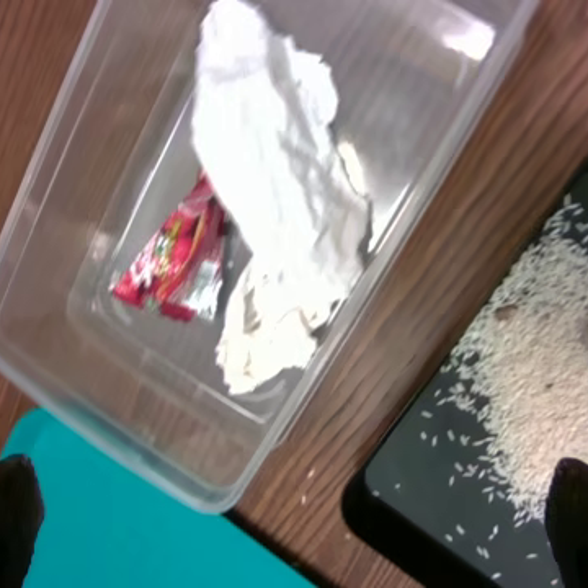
the black tray located at (405, 508) depth from viewpoint: 350 millimeters
the black tray located at (405, 508) vertical alignment error from the gripper axis, hand camera: 205 millimeters down
the black tray located at (405, 508) horizontal side vs hand: Right
